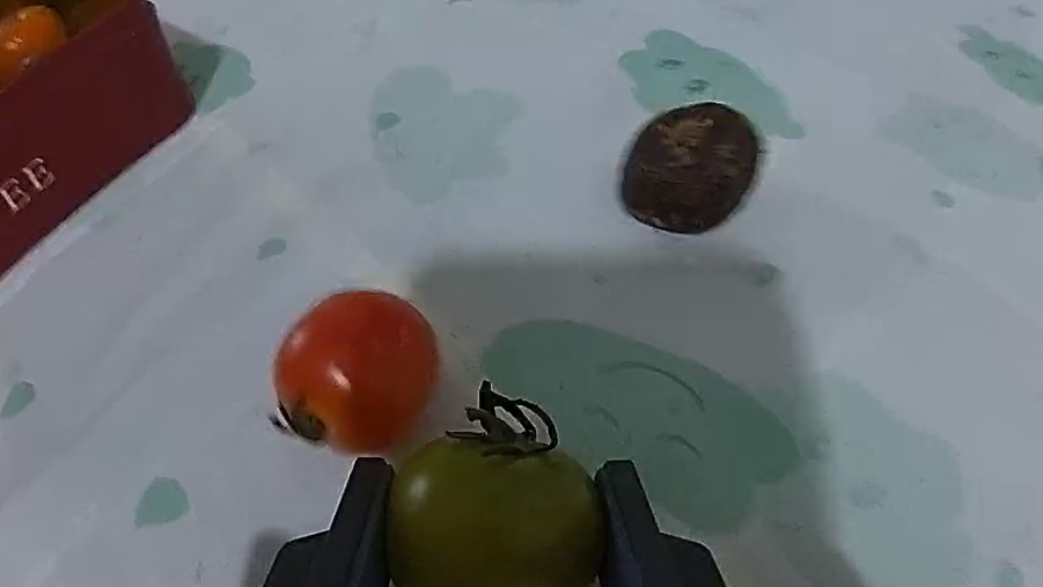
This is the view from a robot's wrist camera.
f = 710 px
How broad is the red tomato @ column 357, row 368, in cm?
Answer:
Probably around 3.3cm.
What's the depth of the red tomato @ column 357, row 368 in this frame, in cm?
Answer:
Roughly 13.4cm.
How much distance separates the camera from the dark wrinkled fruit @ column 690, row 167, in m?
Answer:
The dark wrinkled fruit @ column 690, row 167 sits about 0.162m away.
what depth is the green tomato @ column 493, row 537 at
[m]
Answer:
The depth is 0.100m.
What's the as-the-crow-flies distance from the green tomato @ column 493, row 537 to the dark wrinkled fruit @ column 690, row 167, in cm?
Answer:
Best guess: 10.2cm.
